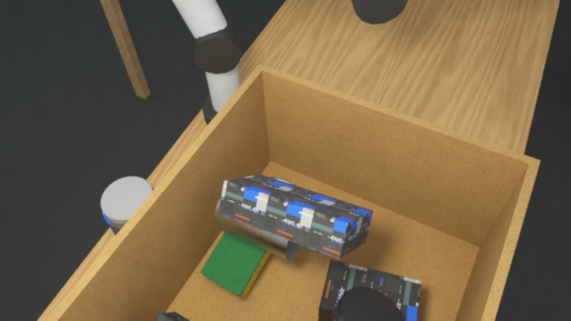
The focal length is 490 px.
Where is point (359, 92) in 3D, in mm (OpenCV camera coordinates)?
(150, -137, 995)

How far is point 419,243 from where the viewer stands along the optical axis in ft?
2.564

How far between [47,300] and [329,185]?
1079mm

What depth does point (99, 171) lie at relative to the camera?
1.775 m

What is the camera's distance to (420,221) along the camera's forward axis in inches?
31.54

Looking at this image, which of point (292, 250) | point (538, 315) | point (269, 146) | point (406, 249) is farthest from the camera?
point (538, 315)

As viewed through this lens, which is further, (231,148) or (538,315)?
(538,315)

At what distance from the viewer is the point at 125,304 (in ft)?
2.014

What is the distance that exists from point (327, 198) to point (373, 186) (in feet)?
0.699

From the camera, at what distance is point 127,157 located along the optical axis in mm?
1810

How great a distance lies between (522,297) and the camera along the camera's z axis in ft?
4.725

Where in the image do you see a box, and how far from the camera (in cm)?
[296, 214], 54.2 cm

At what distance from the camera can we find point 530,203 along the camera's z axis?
163.4 cm

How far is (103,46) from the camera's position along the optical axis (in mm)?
2203

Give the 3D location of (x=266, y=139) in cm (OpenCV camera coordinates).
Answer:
(-3.2, -3.5, 83.7)

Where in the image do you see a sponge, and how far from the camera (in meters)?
(235, 264), 0.707 meters

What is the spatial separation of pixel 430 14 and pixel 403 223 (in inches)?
22.63

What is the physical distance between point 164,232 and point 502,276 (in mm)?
402

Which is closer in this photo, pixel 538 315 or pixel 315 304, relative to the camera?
pixel 315 304
